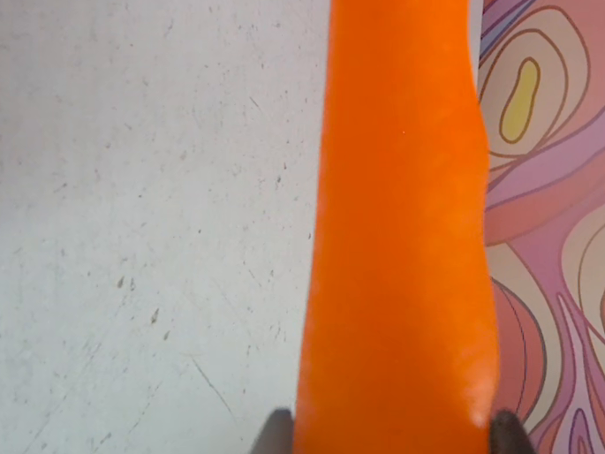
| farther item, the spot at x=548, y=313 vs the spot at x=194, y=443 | the spot at x=548, y=313 |
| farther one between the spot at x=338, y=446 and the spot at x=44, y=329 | the spot at x=44, y=329 |
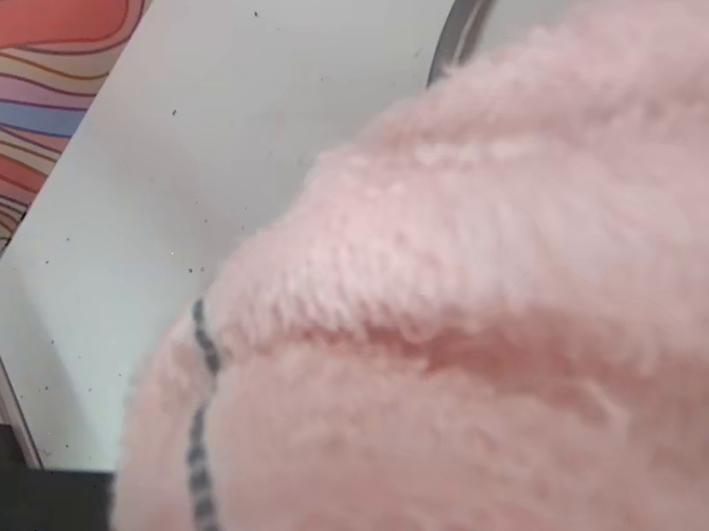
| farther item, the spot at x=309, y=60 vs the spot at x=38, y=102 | the spot at x=38, y=102 |
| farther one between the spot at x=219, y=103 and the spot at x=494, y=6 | the spot at x=219, y=103 |
